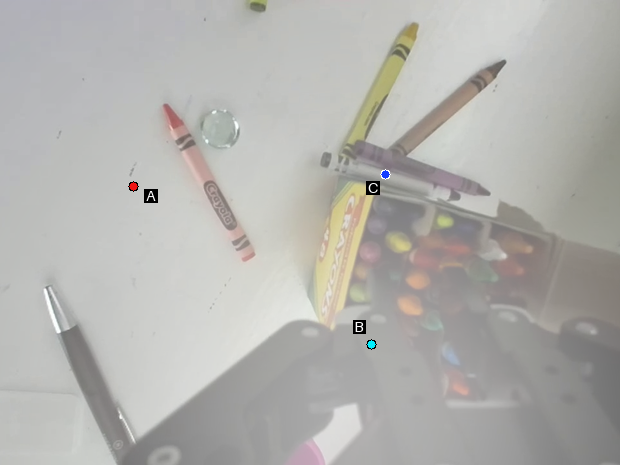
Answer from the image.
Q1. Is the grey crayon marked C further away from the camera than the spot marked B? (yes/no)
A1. Yes

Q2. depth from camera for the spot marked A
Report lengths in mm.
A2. 253 mm

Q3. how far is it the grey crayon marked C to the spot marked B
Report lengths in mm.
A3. 161 mm

